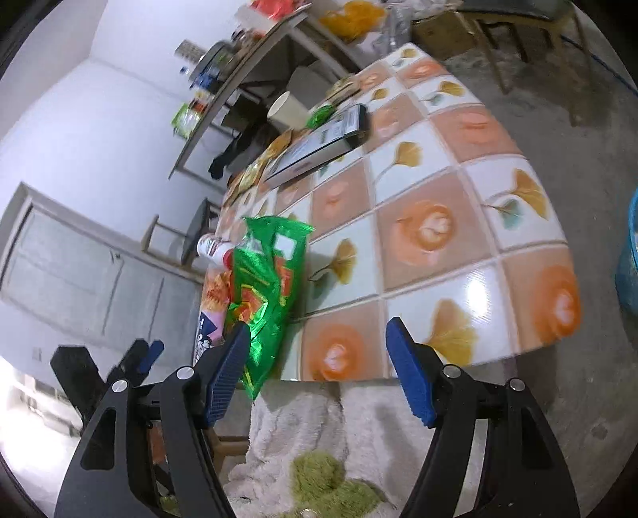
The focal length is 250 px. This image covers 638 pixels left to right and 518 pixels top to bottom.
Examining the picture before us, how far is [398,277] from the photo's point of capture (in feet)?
0.631

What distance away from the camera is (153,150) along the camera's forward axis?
1663mm

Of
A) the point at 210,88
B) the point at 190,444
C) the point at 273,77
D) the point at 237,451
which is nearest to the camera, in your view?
the point at 190,444

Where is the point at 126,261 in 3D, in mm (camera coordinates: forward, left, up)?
(1581, 1575, 11)

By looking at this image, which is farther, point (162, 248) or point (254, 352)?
point (162, 248)

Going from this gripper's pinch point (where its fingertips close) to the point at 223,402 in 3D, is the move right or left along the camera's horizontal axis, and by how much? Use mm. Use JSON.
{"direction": "left", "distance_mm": 36}

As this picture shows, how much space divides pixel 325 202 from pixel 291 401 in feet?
0.838

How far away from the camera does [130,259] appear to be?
5.273 feet

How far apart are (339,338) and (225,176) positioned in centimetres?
160.2

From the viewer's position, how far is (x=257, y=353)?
0.272m

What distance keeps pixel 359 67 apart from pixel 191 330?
2.389 metres

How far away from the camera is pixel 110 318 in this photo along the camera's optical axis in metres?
1.378

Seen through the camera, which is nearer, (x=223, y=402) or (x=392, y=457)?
(x=223, y=402)

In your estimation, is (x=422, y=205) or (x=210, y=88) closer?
(x=422, y=205)

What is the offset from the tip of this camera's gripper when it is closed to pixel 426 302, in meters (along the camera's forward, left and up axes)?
(0.036, -0.079, 0.008)

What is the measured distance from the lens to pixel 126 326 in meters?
1.462

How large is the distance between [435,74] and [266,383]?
49.6 cm

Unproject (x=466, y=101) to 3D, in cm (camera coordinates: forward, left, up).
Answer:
(20.5, -17.9, 19.4)

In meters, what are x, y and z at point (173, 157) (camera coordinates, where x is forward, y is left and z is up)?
(1.797, 1.293, 0.953)

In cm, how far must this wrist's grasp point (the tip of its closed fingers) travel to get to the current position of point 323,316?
11.1

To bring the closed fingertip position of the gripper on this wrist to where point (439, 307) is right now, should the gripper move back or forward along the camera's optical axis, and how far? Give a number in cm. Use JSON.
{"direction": "forward", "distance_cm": 2.7}

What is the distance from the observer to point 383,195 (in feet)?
0.794

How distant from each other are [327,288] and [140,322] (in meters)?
1.989

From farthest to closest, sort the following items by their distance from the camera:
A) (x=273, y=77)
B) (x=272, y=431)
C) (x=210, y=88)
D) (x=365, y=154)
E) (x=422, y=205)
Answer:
(x=273, y=77) > (x=210, y=88) > (x=365, y=154) > (x=272, y=431) > (x=422, y=205)

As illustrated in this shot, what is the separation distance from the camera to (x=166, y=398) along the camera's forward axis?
2.36 inches

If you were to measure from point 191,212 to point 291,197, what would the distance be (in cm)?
178.7

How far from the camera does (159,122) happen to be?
1.730 m
